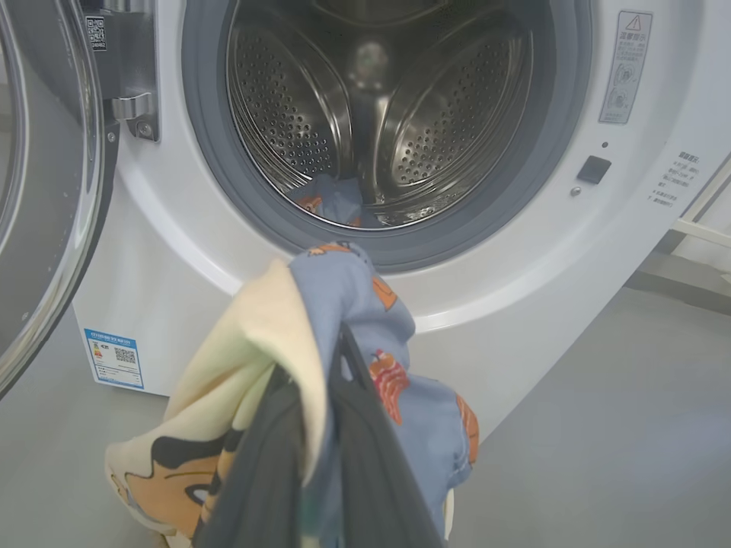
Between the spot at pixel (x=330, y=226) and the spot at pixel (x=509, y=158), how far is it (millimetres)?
The Euclidean distance from the spot at pixel (x=509, y=158) to the spot at pixel (x=330, y=226) measures 189 millimetres.
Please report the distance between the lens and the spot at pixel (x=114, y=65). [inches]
From the viewpoint of this photo, the spot at pixel (x=114, y=65) is 9.5 inches away.
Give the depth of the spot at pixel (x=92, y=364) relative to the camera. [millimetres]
The distance between the lens and the spot at pixel (x=92, y=364) is 449 millimetres.
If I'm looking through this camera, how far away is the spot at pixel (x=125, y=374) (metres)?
Seen from the camera, the spot at pixel (x=125, y=374) lies at a depth of 0.459 metres.
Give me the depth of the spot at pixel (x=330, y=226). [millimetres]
The distance from the camera to the spot at pixel (x=330, y=226) is 412 millimetres.
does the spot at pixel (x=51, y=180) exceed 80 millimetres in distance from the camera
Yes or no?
Yes
